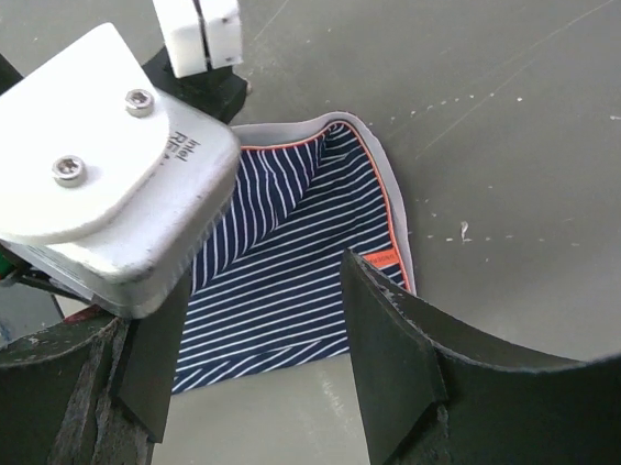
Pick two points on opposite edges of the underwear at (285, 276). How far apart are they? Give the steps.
Actual size ≈ 17.2 cm
Edges: (264, 123), (297, 363)
Size in pixels = √((297 − 264)² + (363 − 123)²) = 242 px
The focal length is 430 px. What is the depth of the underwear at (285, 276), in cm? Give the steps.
Distance = focal length × actual size ÷ size in pixels = 430 × 17.2 ÷ 242 = 30.6 cm
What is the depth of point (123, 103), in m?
0.08
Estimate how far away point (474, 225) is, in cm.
27.0
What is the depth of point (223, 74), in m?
0.11
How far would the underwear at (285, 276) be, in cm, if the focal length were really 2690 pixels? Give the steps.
Distance = focal length × actual size ÷ size in pixels = 2690 × 17.2 ÷ 242 = 191.2 cm
